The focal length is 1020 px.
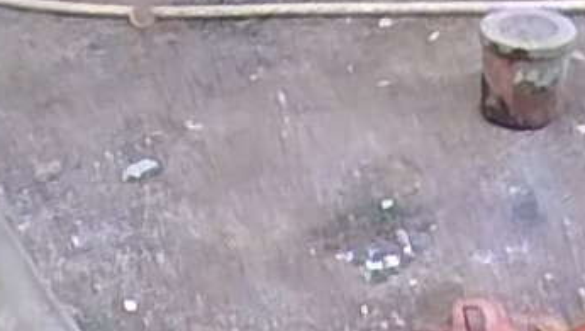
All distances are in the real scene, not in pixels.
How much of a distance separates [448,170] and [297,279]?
0.897 ft

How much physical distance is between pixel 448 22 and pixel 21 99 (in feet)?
2.13

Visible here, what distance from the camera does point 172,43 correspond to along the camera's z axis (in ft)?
5.11

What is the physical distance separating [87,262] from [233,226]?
0.589 feet

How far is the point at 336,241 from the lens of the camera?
1222 millimetres

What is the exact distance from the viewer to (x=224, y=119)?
1.41m

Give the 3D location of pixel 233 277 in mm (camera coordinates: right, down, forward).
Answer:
(-67, 127, 1161)

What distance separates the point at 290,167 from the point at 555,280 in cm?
36.1

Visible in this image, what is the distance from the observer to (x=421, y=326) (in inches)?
42.99

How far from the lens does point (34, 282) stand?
3.889 feet

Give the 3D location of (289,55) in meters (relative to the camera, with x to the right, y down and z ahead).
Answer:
(-0.005, -0.163, 1.505)

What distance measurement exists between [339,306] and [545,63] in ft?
1.40

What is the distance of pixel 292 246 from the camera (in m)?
1.21

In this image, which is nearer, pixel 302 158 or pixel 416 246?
pixel 416 246

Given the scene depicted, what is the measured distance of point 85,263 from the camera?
120.6 cm

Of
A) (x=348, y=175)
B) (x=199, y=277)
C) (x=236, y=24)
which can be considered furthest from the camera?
(x=236, y=24)

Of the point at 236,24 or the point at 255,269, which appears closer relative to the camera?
the point at 255,269

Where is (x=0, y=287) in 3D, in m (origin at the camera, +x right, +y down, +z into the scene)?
(-0.334, 0.140, 1.153)

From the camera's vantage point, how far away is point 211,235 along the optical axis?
1.22 metres

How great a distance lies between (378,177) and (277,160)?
134 millimetres

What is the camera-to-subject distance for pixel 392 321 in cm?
110.7

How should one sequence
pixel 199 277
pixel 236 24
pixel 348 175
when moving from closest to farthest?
pixel 199 277, pixel 348 175, pixel 236 24

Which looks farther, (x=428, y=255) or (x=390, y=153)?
(x=390, y=153)
